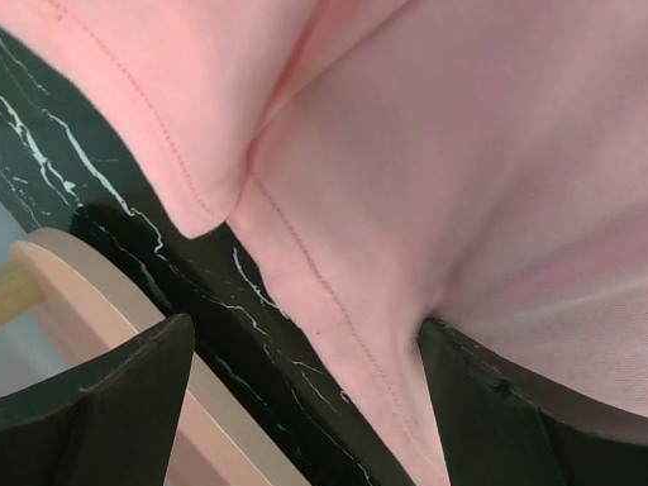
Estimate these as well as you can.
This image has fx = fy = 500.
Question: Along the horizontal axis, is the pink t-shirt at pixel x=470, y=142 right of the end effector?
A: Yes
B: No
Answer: A: Yes

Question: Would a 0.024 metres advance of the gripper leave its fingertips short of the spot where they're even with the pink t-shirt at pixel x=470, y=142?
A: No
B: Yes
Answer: A: No

